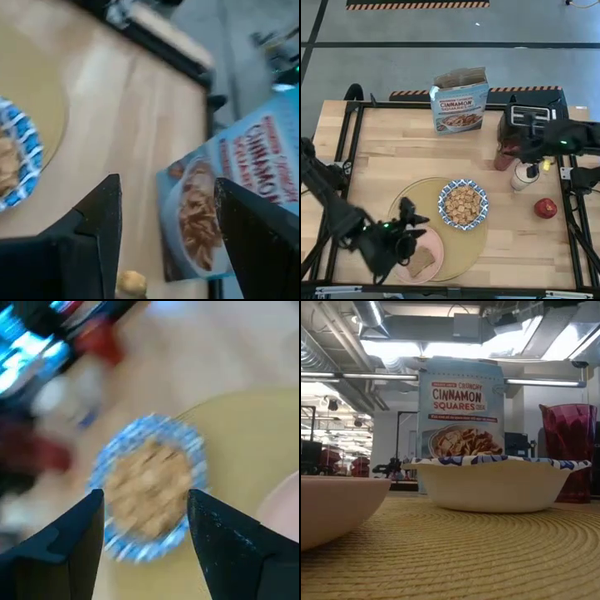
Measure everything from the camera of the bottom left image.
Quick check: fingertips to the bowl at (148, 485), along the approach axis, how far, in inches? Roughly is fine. 8 in
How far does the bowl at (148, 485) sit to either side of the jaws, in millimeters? 26 mm to the right
